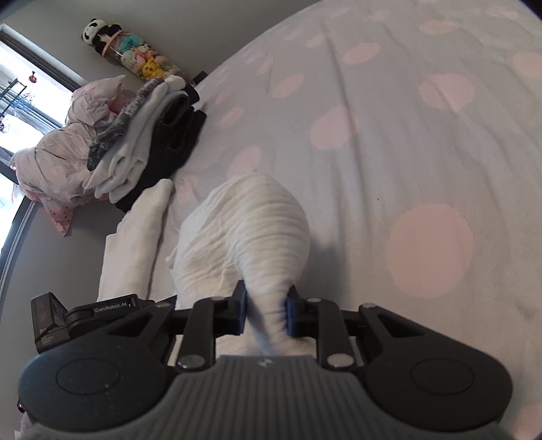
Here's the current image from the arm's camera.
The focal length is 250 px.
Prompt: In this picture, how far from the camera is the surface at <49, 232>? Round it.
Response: It's about 105 cm away.

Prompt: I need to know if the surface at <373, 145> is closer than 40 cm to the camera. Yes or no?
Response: yes

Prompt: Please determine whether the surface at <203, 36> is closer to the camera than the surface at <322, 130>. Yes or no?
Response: no

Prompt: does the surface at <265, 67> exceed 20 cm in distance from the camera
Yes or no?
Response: yes

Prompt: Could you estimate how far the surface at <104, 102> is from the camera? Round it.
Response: Around 123 cm.

